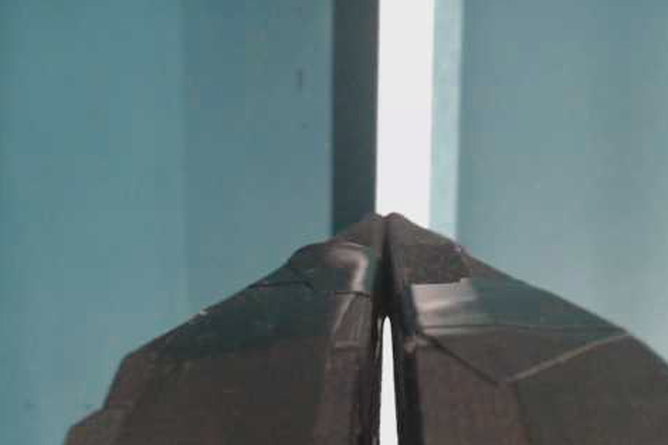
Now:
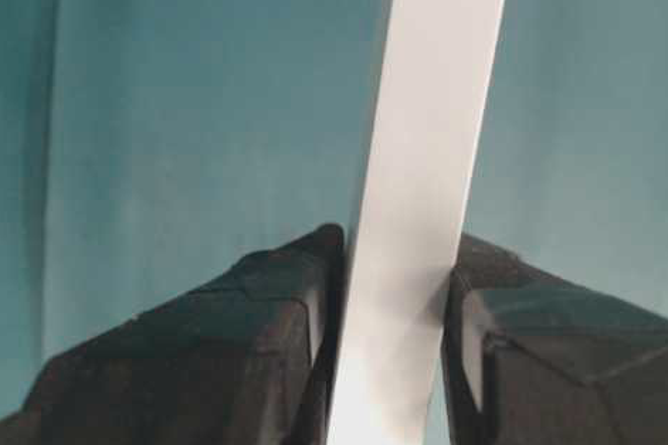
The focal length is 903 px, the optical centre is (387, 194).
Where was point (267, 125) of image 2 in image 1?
[208, 266]
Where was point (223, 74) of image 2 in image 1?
[132, 200]
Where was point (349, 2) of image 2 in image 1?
[303, 65]
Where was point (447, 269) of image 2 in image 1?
moved
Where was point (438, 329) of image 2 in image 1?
moved
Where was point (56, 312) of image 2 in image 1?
out of view
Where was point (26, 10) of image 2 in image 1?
out of view
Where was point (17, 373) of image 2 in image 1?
out of view
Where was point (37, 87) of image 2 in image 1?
out of view
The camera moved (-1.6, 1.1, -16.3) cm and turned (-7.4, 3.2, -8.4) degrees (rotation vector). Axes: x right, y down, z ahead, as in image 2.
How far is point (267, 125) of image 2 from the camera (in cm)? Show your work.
Same point in image 1: (208, 266)
Lens distortion: small
Corrected for the turn = (208, 266) rotated by (7.4, -3.2, 8.4) degrees = (155, 119)
Disparity in x = 155 − 267 = -112 px
Pixels from centre = 155 − 387 = -232 px
Depth = (focal length × move right − pixels from centre × move ahead) ÷ disparity = (903 × (-1.6) − (-232) × (-16.3)) ÷ (-112) = (-1444.8 − 3781.6) ÷ (-112) = -5226.4 ÷ (-112) = 46.7 cm
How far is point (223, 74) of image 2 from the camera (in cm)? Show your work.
Same point in image 1: (132, 200)
Lens distortion: small
Corrected for the turn = (132, 200) rotated by (7.4, -3.2, 8.4) degrees = (84, 40)
Disparity in x = 84 − 223 = -139 px
Pixels from centre = 84 − 387 = -303 px
Depth = (focal length × move right − pixels from centre × move ahead) ÷ disparity = (903 × (-1.6) − (-303) × (-16.3)) ÷ (-139) = (-1444.8 − 4938.9) ÷ (-139) = -6383.7 ÷ (-139) = 45.9 cm
